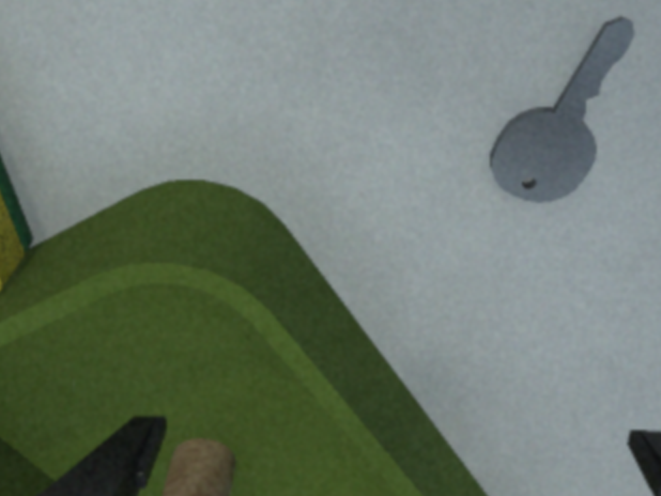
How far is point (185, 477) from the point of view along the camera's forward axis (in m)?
0.25

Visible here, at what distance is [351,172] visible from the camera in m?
0.20

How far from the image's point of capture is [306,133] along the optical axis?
19.0 cm

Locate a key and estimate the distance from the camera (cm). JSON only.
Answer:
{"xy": [559, 129], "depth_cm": 18.2}

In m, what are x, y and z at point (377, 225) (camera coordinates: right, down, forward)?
(0.014, -0.007, 0.207)

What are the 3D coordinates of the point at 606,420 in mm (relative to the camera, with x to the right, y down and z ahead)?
(100, 62, 254)

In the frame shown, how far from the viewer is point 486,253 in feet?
0.69

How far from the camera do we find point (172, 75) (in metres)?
0.18

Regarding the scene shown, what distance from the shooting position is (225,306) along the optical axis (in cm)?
22.4

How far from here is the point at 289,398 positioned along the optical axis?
248mm

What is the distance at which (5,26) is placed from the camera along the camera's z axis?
0.575ft

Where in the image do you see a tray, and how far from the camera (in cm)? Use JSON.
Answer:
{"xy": [204, 390], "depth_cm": 24.7}
